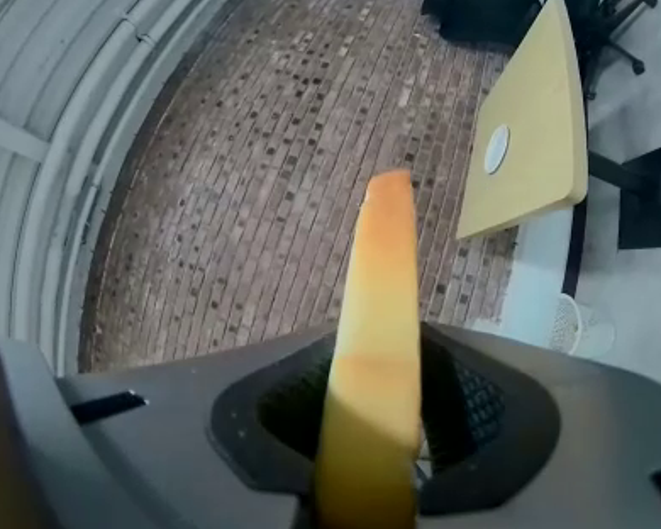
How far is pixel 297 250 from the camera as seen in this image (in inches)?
46.65

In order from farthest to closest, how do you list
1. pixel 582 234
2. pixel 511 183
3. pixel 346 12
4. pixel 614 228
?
pixel 346 12 > pixel 582 234 > pixel 614 228 > pixel 511 183

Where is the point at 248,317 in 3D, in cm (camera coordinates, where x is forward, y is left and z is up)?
(122.9, 38.3, -25.3)

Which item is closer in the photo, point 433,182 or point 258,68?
point 433,182

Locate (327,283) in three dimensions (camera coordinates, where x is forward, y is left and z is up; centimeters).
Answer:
(116.9, 1.2, -8.7)

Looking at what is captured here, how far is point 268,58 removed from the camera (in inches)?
46.97

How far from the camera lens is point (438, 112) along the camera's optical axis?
105.7 cm

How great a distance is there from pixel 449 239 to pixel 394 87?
0.849 metres

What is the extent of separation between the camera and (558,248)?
3.049ft

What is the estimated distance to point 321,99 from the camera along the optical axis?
115.0cm

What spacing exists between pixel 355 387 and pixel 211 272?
131.0cm

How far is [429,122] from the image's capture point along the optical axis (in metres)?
1.066

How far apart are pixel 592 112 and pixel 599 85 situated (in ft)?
0.618

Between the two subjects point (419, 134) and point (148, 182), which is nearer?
point (419, 134)

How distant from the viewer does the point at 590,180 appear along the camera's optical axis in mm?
851

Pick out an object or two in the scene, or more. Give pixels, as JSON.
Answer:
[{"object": "bread", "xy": [373, 336]}]

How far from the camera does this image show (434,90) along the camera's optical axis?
1.053 m

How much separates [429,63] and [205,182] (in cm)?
137.6
